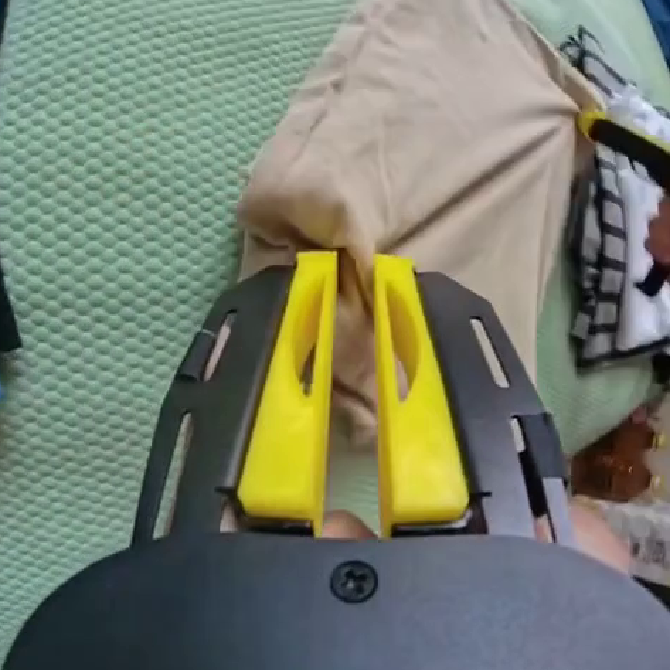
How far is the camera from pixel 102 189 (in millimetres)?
174

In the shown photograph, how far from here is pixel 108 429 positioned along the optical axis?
0.19 meters

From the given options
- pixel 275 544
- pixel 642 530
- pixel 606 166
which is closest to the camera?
pixel 275 544

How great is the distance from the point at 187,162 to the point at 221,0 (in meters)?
0.11

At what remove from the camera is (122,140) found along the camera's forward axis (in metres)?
0.17

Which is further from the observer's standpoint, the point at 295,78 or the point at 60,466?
the point at 295,78

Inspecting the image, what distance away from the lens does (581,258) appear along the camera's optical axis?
0.39 m

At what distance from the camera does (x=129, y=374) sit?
196mm

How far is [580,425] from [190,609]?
52.5 cm

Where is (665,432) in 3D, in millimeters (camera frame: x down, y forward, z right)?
(442, 1246, 1308)

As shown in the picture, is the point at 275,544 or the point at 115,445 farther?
the point at 115,445

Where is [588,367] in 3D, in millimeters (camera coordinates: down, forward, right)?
(48, 426, 307)

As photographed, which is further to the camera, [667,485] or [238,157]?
[667,485]

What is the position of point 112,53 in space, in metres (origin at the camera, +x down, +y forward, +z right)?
(-0.147, 0.162, -0.125)

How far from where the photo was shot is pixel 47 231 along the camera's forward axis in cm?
16.3

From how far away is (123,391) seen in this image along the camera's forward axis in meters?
0.20

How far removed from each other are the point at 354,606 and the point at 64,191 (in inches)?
8.21

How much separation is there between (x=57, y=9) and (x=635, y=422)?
181.7 cm

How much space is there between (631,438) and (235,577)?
1.76 m

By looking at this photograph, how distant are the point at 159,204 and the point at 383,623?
0.670ft

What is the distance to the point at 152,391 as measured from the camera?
0.20m

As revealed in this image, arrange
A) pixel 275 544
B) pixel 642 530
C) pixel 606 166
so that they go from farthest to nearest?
pixel 642 530
pixel 606 166
pixel 275 544

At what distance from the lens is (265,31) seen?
20.4cm
